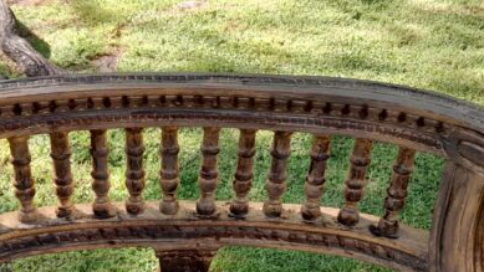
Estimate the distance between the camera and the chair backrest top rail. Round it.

82 centimetres.

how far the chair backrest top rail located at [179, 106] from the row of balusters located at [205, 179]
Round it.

8 centimetres.

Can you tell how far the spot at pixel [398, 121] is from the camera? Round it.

79 centimetres.

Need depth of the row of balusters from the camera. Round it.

86 centimetres.

